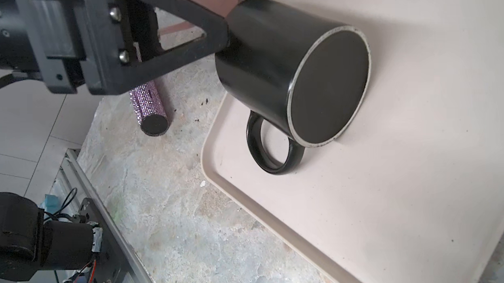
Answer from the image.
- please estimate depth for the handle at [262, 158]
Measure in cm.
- ~25.3 cm
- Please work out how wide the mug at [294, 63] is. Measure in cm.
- ~11.3 cm
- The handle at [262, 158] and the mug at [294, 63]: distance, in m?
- ~0.103 m
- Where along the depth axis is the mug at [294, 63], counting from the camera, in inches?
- ~6.6 in
